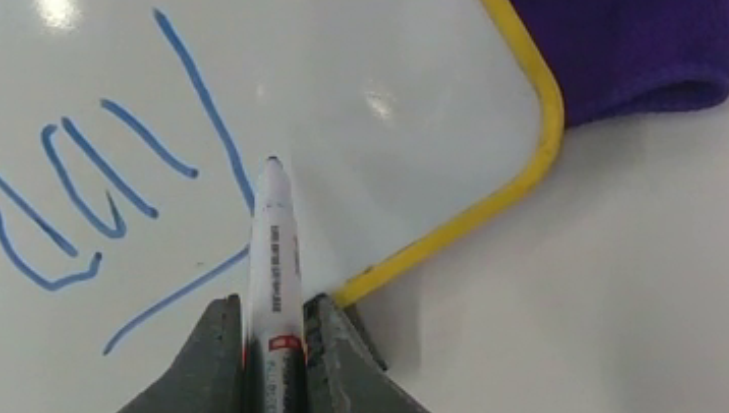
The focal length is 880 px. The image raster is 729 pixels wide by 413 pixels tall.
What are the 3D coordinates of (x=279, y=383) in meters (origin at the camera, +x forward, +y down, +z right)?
(0.116, 0.024, -0.011)

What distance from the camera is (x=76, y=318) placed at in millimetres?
247

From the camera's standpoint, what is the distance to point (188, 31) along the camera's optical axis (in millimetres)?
217

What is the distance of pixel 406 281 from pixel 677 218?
0.081 metres

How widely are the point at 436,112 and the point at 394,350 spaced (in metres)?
0.081

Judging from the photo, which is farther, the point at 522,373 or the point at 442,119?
the point at 522,373

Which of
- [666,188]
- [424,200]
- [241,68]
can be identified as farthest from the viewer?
[666,188]

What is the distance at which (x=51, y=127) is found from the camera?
223 mm

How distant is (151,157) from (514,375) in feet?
0.395

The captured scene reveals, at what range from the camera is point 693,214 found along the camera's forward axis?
0.843 ft

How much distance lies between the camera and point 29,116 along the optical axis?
221 millimetres

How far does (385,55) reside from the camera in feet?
0.737

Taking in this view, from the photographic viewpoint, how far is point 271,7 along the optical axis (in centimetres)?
21.6

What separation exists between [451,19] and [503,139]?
0.036 m

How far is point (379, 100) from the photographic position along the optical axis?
229mm

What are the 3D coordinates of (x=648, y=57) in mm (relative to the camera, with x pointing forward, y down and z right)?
(260, -43, 81)

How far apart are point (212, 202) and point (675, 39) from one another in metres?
0.139

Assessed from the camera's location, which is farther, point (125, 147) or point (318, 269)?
point (318, 269)

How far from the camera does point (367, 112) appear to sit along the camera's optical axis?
0.756 ft

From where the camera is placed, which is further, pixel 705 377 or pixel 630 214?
pixel 630 214

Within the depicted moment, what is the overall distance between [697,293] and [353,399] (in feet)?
0.580

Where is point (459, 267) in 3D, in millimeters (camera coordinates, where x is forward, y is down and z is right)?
(276, 19, 29)

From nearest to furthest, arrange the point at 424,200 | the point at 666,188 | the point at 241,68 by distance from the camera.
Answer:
the point at 241,68 → the point at 424,200 → the point at 666,188
